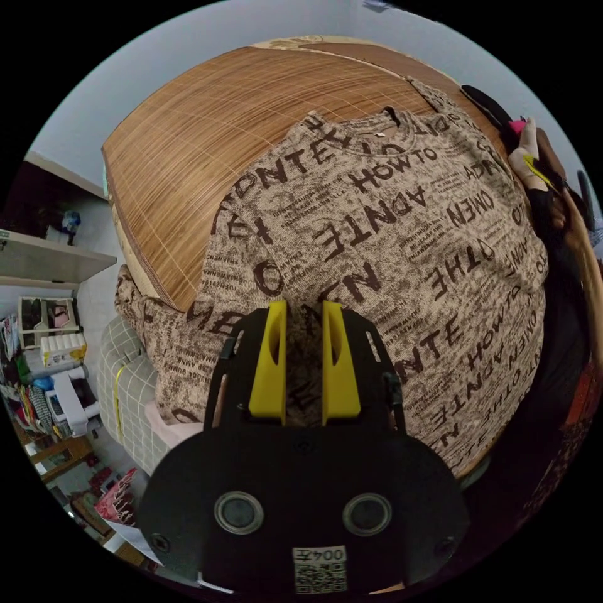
Q: For this image, determine the depth of pixel 387,176. In centimeters, please. Format: JSON
A: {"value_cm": 19.7}
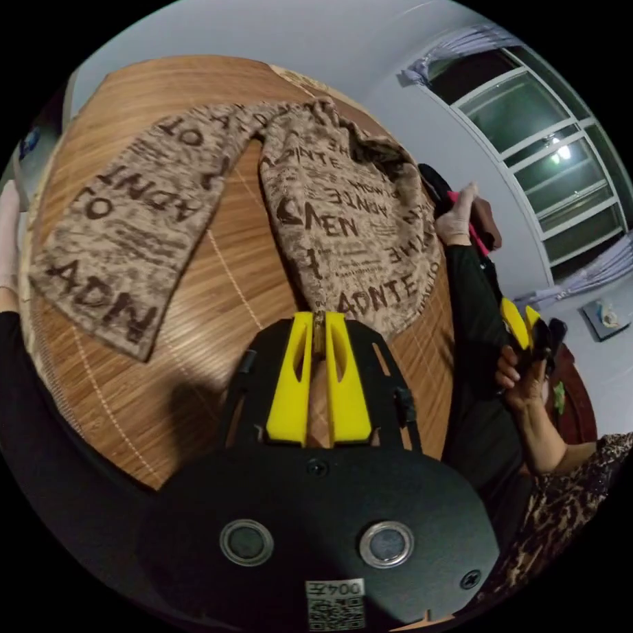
Q: For this image, determine the depth of pixel 463,334. In centimeters, please. Format: JSON
A: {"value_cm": 48.8}
